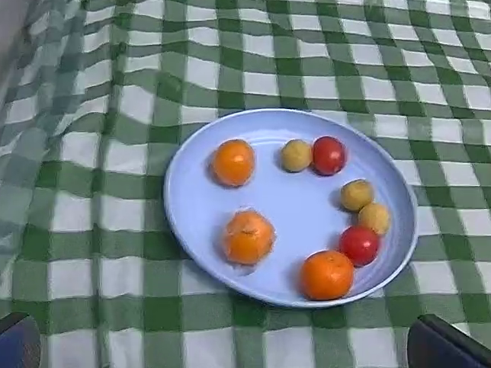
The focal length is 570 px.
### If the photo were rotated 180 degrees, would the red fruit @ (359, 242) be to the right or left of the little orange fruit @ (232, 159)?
Left

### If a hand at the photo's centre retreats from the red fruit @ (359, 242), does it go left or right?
Left

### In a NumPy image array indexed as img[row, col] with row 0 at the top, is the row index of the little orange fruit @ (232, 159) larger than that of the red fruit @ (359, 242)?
No

